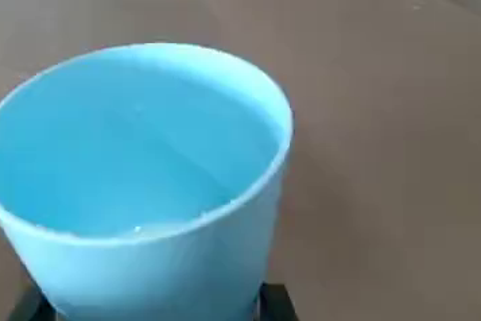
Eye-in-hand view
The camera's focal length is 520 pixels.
**Estimate the distance between the fingertips and the cup seen at [139, 200].
[1] 0.037 m
[2] 0.176 m
[3] 0.017 m
[4] 0.081 m**
[1] 0.037 m

